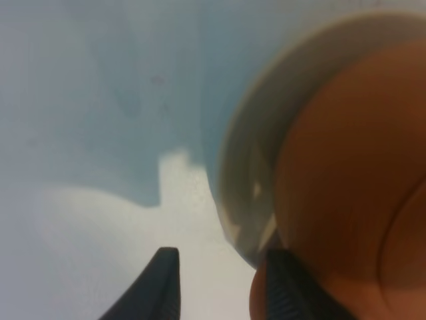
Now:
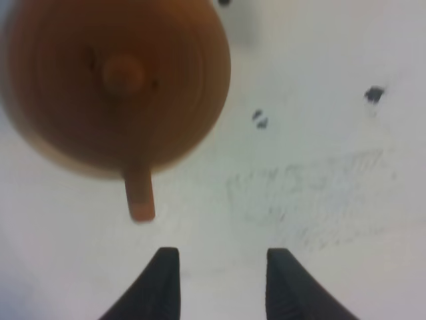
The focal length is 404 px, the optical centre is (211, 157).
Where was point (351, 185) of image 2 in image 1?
out of view
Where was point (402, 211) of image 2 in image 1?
out of view
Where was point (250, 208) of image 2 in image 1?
out of view
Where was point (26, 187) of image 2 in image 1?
[224, 286]
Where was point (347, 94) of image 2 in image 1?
out of view
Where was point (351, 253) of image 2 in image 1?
out of view
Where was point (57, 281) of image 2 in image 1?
out of view
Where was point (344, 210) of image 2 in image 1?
out of view
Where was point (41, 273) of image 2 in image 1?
out of view
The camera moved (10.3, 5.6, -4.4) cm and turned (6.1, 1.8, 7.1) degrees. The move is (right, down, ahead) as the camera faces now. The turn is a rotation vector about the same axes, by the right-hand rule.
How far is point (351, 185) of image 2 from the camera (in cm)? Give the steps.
Match in image 1: out of view, so can't triangulate
Depth by eye ≈ 25.0 cm
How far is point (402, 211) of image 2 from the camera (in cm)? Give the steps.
Match in image 1: out of view, so can't triangulate
Depth by eye ≈ 26.2 cm
